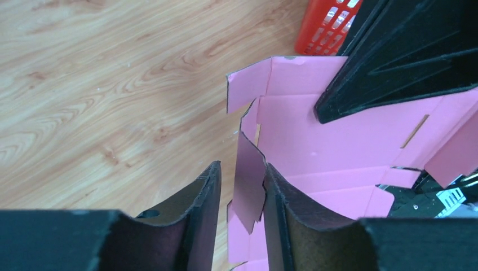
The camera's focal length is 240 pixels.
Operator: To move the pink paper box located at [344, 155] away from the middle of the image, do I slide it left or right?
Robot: right
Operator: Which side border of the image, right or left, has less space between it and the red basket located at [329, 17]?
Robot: right
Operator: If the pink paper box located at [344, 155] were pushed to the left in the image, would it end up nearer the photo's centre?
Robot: yes
